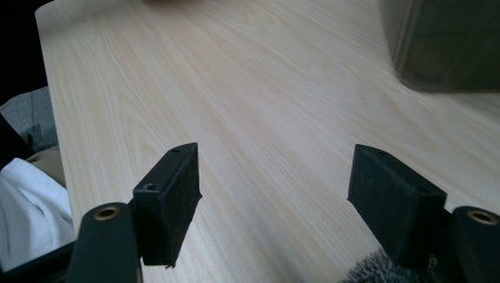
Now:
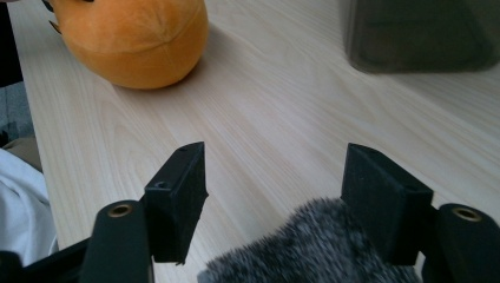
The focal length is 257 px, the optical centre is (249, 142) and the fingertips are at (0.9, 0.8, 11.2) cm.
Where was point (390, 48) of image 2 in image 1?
[446, 63]
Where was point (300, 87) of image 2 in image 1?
[344, 107]
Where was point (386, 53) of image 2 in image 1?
[441, 69]
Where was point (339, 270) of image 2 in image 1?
out of view
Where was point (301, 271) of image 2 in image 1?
out of view
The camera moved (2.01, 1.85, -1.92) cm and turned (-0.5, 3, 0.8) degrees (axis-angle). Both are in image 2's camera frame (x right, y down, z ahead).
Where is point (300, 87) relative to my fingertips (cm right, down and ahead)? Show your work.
Same point in image 1: (344, 107)
Lens distortion: small
Without the rotation = (344, 107) rotated by (0.5, -3, -0.8) degrees = (329, 104)
Disparity in x = 329 - 300 = 29 px
Pixels from centre = 329 - 249 = 80 px
Depth = (focal length · move right - pixels from centre · move ahead) / disparity = (257 · 2.01 - 80 · (-1.92)) / 29 = (516.57 - (-153.6)) / 29 = 670.17 / 29 = 23.1 cm
Right of the camera = (x - centre x) · depth / focal length = (300 - 249) · 23.1 / 257 = 4.6 cm
Down from the camera = (y - centre y) · depth / focal length = (87 - 142) · 23.1 / 257 = -4.9 cm
Offset = (right, down, depth) - fingertips = (4.6, -4.9, 23.1) - (0.9, 0.8, 11.2) = (3.7, -5.7, 11.9) cm
Between the fingers? no
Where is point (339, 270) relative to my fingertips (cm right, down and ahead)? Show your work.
Same point in image 1: out of view, so can't triangulate
Depth ≈ 11.8 cm
Right of the camera = (x - centre x) · depth / focal length = (339 - 249) · 11.8 / 257 = 4.1 cm
Down from the camera = (y - centre y) · depth / focal length = (270 - 142) · 11.8 / 257 = 5.9 cm
Offset = (right, down, depth) - fingertips = (4.1, 5.9, 11.8) - (0.9, 0.8, 11.2) = (3.2, 5.1, 0.6) cm
Between the fingers? no
